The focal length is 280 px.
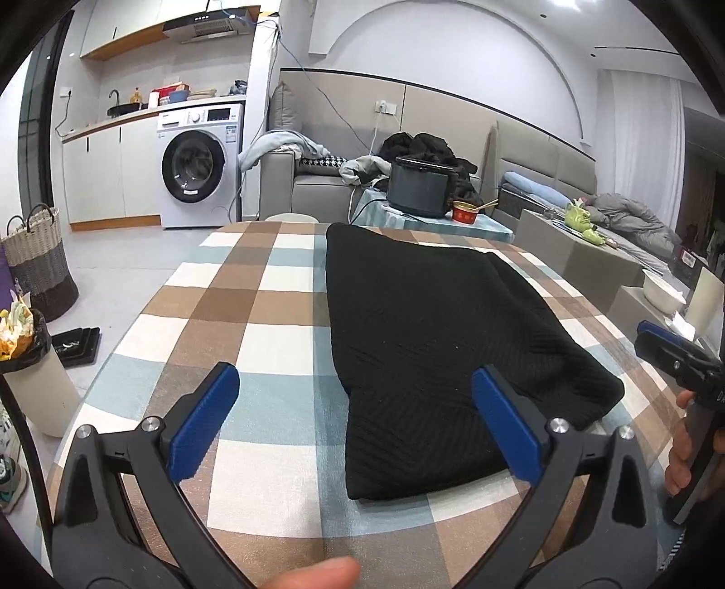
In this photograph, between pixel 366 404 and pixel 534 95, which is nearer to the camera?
pixel 366 404

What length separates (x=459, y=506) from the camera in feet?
0.446

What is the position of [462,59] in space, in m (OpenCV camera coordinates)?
(1.328, -2.678, 2.338)

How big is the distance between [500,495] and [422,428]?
0.283ft

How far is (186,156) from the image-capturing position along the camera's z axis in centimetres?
179.4

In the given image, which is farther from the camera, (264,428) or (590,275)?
(590,275)

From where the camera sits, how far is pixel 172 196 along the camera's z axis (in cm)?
188.7

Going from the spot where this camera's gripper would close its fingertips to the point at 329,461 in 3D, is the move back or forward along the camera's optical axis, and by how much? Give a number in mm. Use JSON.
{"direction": "forward", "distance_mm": 37}

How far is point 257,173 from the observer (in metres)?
1.914

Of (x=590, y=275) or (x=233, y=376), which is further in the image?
(x=590, y=275)

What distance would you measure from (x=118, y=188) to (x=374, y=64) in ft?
9.594

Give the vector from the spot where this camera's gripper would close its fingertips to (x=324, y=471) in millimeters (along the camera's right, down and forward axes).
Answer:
(-18, 92, 29)

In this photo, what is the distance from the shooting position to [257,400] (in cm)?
20.5

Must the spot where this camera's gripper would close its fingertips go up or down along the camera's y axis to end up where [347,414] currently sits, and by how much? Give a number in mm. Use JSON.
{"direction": "down", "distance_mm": 68}

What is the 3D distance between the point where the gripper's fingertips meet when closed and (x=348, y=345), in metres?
0.127

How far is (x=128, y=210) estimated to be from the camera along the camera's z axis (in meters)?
1.974

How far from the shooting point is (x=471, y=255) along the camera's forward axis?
0.484 metres

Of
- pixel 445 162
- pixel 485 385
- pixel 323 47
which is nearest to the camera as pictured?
pixel 485 385

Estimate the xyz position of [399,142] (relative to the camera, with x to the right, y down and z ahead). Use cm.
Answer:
(50.5, -146.8, 260.5)

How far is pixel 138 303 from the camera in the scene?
108.7cm

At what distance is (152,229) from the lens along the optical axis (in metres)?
1.964

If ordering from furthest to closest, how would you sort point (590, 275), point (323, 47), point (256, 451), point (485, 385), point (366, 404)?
point (323, 47) > point (590, 275) > point (366, 404) > point (256, 451) > point (485, 385)

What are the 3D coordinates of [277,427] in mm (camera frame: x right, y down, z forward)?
(-55, 107, 186)

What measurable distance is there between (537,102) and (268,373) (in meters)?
4.310

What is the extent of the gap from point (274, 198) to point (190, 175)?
0.843 metres

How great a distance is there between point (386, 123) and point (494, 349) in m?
3.005

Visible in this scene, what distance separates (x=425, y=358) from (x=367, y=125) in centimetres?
297.1
